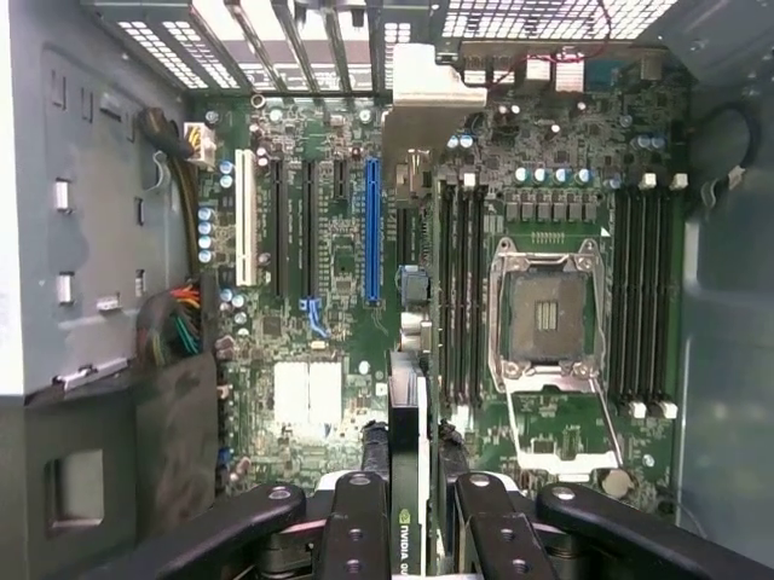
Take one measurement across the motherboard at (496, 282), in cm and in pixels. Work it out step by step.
Physical span ≈ 30.6 cm
Edge pixels: (217, 275), (679, 287)
Span in the image = √((679 − 217)² + (287 − 275)²) = 462 px
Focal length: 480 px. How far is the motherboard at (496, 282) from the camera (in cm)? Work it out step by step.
Depth = focal length × physical span ÷ span in the image = 480 × 30.6 ÷ 462 = 31.8 cm
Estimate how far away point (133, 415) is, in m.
0.20
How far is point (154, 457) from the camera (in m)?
0.22
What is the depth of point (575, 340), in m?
0.32
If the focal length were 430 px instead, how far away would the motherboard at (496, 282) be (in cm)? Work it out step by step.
Depth = focal length × physical span ÷ span in the image = 430 × 30.6 ÷ 462 = 28.5 cm
